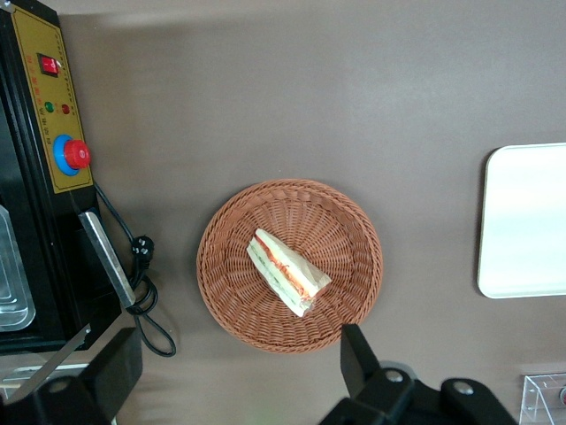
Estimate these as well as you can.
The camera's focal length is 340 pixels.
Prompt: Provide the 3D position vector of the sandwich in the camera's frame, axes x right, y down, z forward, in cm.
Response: (1.0, 8.6, 49.3)

